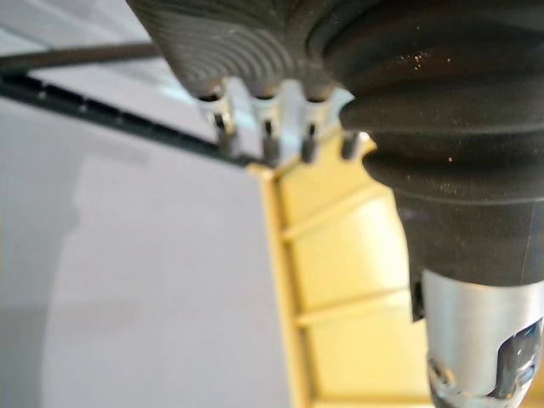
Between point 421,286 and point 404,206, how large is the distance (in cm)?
2.3

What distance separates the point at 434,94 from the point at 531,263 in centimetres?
3.9

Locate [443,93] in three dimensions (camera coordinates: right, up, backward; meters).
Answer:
(0.029, 0.021, -0.045)

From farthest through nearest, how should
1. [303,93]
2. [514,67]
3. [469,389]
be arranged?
[303,93] > [469,389] > [514,67]

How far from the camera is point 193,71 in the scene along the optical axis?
0.296 feet

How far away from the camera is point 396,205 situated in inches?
2.59

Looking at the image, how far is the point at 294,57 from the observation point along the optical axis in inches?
3.19

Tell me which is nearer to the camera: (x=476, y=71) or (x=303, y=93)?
(x=476, y=71)

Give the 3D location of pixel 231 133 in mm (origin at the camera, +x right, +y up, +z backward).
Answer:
(-29, 47, -154)

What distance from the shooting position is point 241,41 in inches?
2.98

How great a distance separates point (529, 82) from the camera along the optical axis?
39mm

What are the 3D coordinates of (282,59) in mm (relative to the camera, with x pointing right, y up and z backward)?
(1, 49, -83)

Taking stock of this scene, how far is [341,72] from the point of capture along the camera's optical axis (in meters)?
0.06

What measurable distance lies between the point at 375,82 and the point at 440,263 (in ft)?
0.14

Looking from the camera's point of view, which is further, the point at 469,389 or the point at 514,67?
the point at 469,389

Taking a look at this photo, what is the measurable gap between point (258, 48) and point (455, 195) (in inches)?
2.67

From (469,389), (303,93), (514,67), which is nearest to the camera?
(514,67)

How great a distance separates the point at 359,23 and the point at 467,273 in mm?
58

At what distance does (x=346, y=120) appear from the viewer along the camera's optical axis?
66 millimetres

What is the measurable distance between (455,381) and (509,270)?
3.1 cm

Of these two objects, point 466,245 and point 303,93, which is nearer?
point 466,245

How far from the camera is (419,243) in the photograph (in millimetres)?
63

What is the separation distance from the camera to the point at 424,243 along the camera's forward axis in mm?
62
